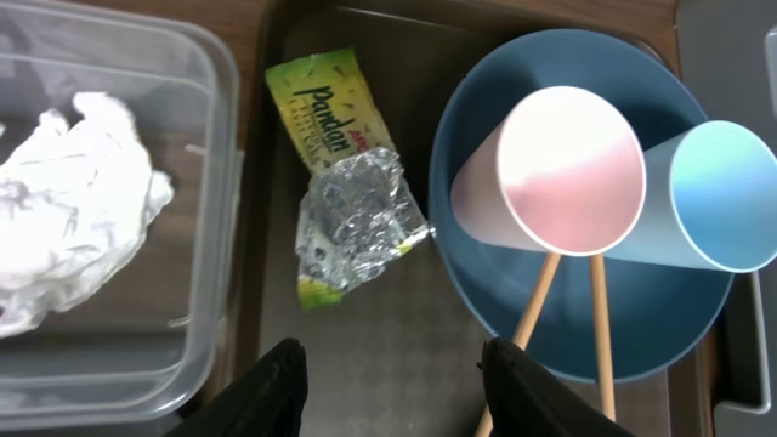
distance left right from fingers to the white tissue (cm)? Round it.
left 15 centimetres
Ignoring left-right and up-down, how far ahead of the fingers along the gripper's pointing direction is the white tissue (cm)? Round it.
10 centimetres
